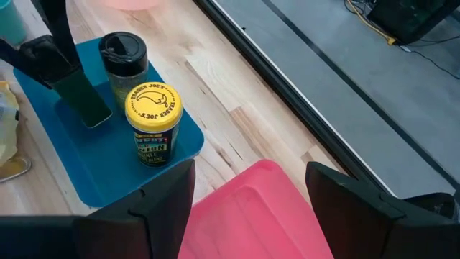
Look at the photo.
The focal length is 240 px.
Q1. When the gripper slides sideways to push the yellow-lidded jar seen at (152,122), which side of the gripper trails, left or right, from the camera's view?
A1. right

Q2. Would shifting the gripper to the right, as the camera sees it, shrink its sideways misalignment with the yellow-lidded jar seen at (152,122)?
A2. no

